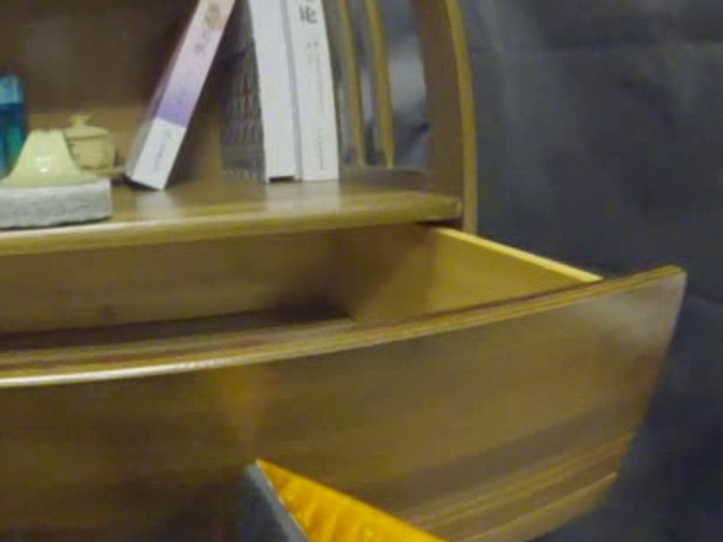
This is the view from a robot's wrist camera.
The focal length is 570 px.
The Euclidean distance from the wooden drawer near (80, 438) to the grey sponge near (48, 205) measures 19.4 centimeters.
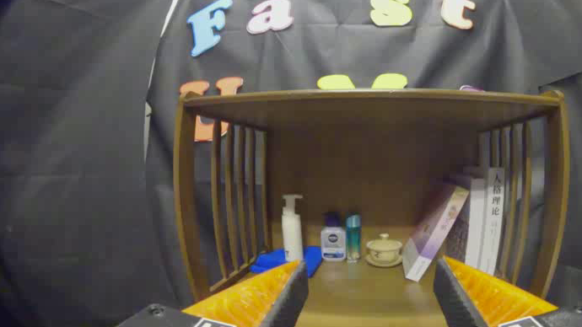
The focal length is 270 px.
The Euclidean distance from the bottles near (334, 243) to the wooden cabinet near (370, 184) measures 19.2 centimeters.
